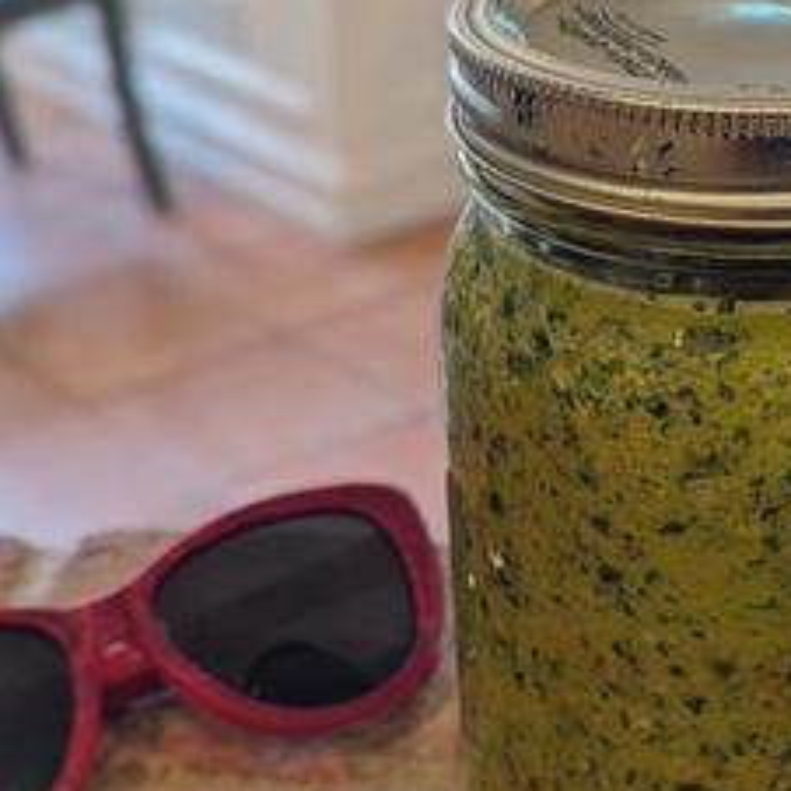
From this photo, how wide is the dark tinted lens seen at (295,610)?
(1) 1.8 inches
(2) 3.8 inches
(3) 17.1 inches
(4) 8.1 inches
Answer: 1
Quick one: the dark tinted lens seen at (295,610) or the glass mason jar seen at (750,477), which is farther out from the camera?
(1) the dark tinted lens
(2) the glass mason jar
Answer: 1
Give me the range from the camera to the silver metal lid seen at (754,82).
(1) 18.5 inches
(2) 13.1 inches
Answer: 1
